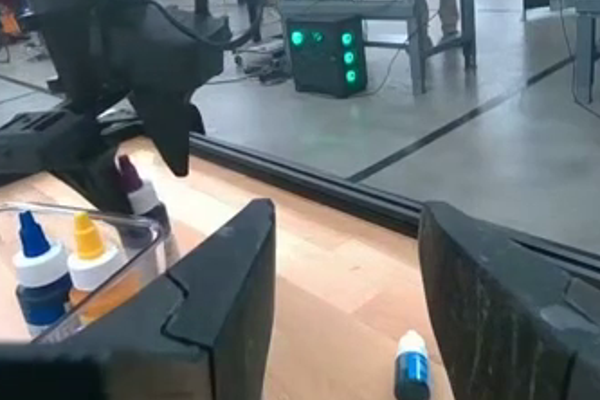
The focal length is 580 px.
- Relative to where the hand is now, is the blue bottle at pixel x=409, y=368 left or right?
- right
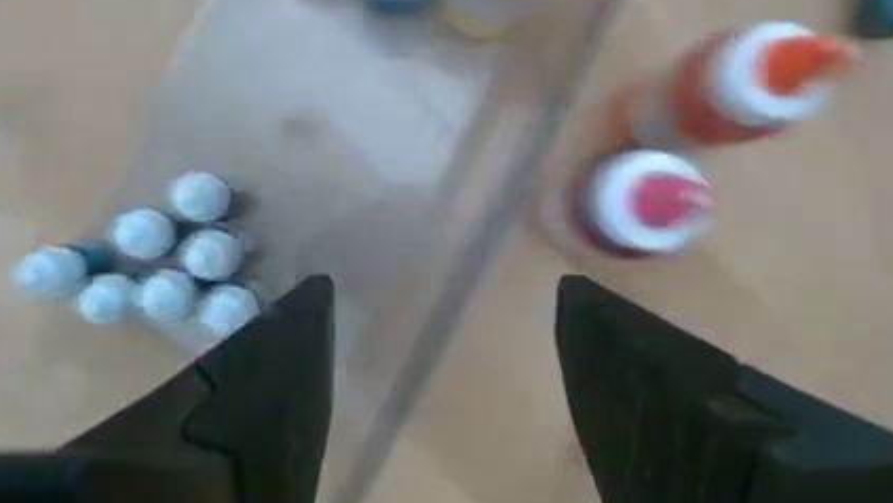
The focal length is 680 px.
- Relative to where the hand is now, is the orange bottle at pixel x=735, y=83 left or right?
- right
